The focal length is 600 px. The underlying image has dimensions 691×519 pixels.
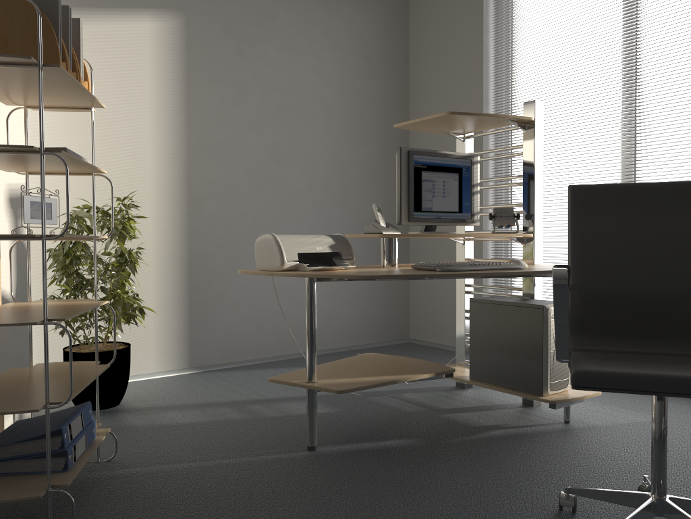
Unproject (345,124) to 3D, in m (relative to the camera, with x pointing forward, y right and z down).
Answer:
(4.64, 0.00, -1.04)

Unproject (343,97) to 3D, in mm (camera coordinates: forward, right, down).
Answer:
(4623, -18, -1249)

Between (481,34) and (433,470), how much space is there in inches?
131

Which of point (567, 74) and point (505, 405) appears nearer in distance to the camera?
point (505, 405)

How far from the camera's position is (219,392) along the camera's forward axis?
3.41 metres

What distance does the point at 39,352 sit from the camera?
11.2 ft

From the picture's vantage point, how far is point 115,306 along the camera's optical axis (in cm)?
308

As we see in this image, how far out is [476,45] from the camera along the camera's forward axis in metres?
4.43

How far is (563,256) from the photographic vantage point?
3.96 meters

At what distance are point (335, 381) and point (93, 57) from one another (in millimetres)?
2479

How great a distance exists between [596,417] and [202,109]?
9.75 ft

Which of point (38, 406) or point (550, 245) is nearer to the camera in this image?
point (38, 406)

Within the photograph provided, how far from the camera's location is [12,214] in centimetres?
247

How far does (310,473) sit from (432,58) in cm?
362

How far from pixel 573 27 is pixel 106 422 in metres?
3.60

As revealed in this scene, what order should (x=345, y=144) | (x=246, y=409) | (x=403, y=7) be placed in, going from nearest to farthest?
(x=246, y=409)
(x=345, y=144)
(x=403, y=7)

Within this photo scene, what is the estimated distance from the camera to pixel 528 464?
2.29 m

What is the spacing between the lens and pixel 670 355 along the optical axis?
1.86m

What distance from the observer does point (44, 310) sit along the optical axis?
1.74 m

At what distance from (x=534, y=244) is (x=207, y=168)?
2.17 meters

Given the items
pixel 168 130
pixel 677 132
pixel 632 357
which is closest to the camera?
pixel 632 357

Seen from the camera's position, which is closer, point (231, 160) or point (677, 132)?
point (677, 132)

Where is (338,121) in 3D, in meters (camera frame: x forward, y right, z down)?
(4.60, -0.05, -1.06)
